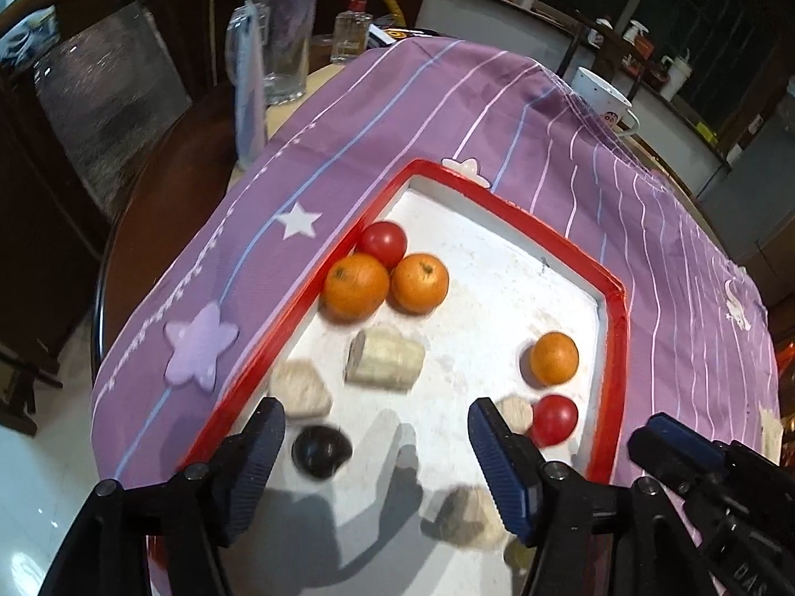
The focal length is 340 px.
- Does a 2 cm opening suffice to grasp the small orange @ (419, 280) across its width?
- no
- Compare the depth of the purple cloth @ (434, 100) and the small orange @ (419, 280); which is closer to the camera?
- the small orange
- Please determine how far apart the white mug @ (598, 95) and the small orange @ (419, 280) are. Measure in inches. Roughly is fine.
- 17 in
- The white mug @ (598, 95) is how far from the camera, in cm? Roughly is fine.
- 33 cm
